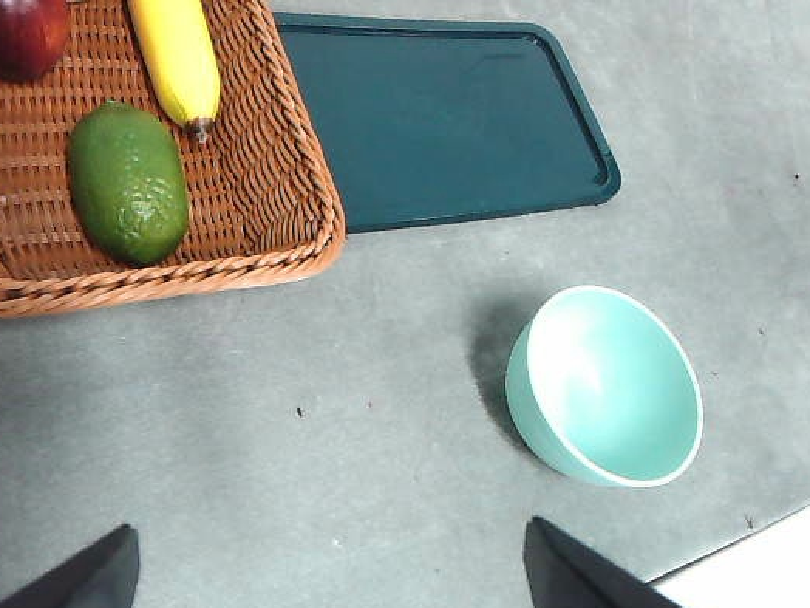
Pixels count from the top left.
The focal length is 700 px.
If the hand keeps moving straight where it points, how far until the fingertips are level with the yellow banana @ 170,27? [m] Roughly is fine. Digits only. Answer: 0.31
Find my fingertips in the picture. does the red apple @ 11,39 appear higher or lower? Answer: higher
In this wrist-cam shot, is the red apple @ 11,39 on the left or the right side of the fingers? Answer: left
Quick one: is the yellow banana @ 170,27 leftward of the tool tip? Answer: yes
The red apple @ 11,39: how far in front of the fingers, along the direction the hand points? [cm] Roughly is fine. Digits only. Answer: 27
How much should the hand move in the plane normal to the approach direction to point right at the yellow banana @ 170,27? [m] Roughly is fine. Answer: 0.09 to the left and 0.11 up
